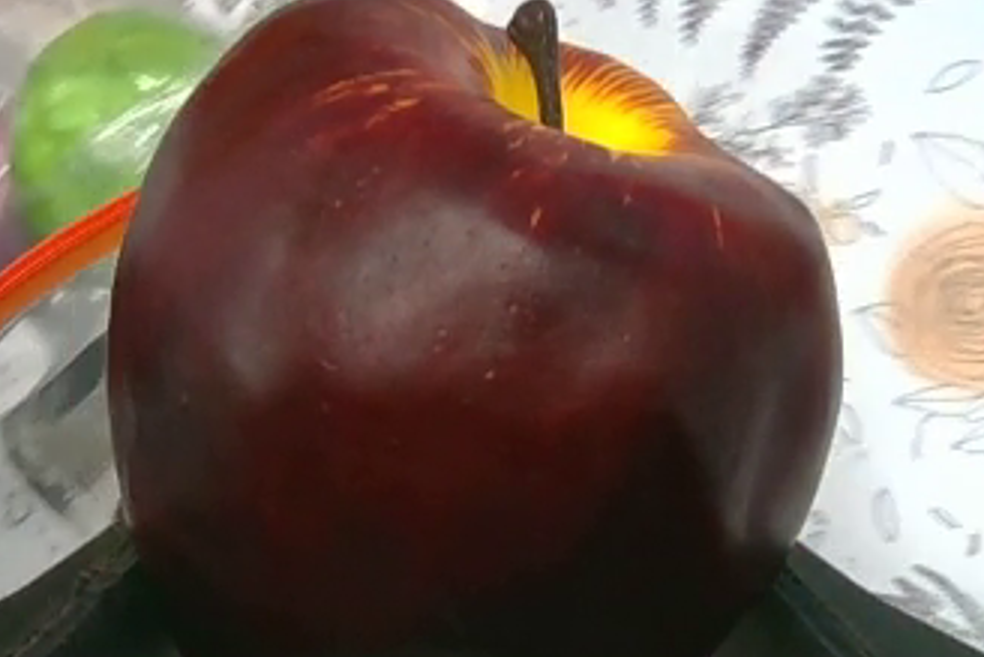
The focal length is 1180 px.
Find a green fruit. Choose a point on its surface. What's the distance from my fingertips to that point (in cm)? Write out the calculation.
Where the fingertips would meet: at (449, 531), depth ≈ 14.9 cm
Green fruit: at (103, 94), depth ≈ 28.9 cm
Ahead = object depth − fingertip depth = 28.9 − 14.9 = 14.0 cm
Right of the fingertips ≈ -8.6 cm
Down from the fingertips ≈ -8.9 cm
Total distance = √(ahead² + right² + down²) = √(14.0² + (-8.6)² + (-8.9)²) = 18.7 cm
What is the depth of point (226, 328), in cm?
10.1
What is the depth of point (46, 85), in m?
0.29
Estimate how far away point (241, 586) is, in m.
0.11
